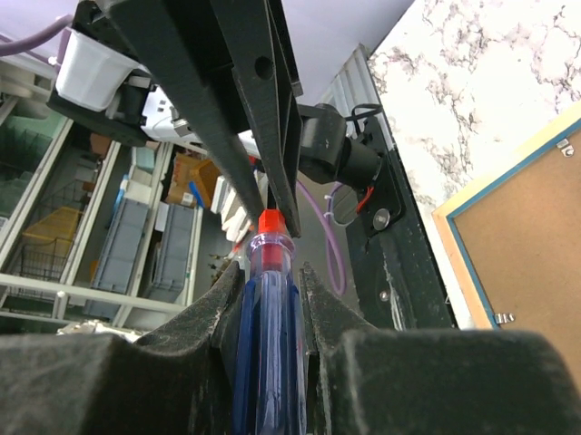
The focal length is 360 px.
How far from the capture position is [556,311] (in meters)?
0.264

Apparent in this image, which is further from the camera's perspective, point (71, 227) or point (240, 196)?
point (71, 227)

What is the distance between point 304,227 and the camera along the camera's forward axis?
0.659 metres

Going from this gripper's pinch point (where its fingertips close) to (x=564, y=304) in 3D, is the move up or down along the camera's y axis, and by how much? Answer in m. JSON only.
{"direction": "down", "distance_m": 0.043}

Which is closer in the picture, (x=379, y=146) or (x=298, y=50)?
(x=379, y=146)

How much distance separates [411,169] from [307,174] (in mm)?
135

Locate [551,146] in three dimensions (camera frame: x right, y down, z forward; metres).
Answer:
(0.219, -0.063, 0.299)

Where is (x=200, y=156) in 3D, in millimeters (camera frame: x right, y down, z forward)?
(-695, -477, 2651)

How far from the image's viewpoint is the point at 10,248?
188.0cm

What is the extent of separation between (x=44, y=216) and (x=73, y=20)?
228.7 centimetres

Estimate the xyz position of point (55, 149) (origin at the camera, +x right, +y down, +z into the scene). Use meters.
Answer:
(-1.500, -0.450, 2.221)

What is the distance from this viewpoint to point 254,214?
0.561 ft

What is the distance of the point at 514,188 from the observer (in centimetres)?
31.8

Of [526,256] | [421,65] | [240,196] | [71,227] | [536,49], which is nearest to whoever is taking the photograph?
[240,196]

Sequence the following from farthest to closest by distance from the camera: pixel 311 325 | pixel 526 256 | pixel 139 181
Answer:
pixel 139 181
pixel 526 256
pixel 311 325

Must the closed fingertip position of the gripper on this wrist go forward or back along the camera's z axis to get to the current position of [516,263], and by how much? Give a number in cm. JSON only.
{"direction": "forward", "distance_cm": 14.9}

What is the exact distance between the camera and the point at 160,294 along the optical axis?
2.103m

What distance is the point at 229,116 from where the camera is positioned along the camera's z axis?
0.164 metres

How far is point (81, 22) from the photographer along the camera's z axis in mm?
256

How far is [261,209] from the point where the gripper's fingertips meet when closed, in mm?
35

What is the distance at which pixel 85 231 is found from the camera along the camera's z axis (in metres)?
2.053

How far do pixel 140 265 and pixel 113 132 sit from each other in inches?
70.40

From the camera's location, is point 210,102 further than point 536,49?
No

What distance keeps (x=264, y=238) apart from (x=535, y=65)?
357 mm

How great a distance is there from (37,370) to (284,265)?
0.102m

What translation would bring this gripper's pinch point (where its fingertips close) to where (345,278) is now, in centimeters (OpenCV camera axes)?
(8.0, 6.4, 36.1)

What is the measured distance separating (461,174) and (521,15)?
178mm
